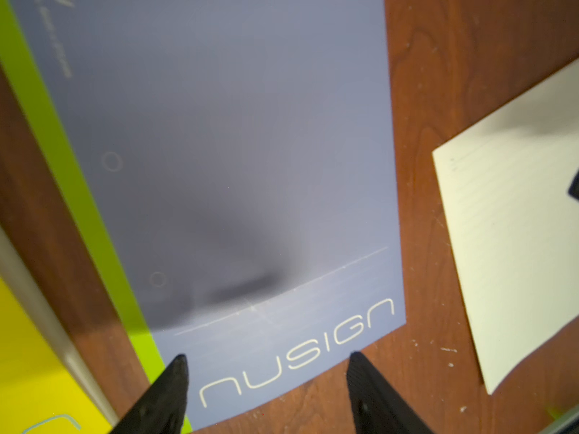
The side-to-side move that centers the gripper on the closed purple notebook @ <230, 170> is 1.9 centimeters left.
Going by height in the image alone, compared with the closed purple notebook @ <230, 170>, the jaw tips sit lower.
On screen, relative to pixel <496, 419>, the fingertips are higher.
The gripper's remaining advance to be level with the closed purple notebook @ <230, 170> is 4.5 centimeters.
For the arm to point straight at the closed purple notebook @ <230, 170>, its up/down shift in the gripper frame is 5.8 centimeters up.
